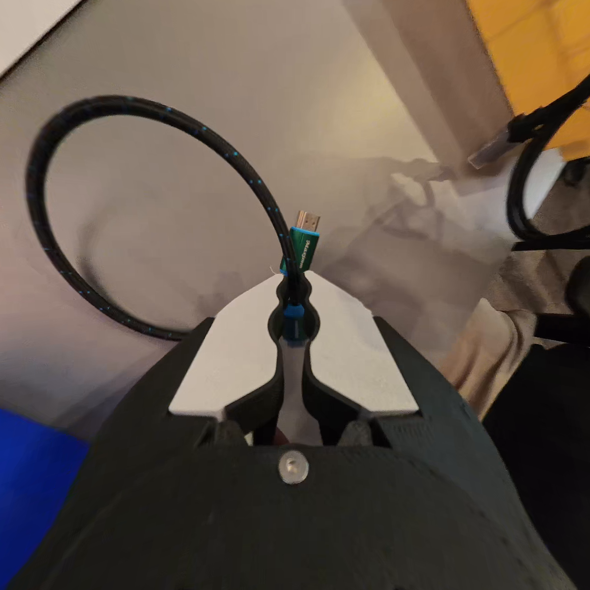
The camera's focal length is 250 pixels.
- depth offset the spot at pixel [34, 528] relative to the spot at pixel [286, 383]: -113 millimetres.
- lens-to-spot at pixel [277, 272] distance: 200 millimetres.
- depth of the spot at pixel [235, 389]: 68 millimetres.
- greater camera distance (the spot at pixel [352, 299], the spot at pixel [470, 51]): The spot at pixel [470, 51].
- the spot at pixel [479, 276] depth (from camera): 294 millimetres.
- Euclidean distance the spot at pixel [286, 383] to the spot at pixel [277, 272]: 97 millimetres.
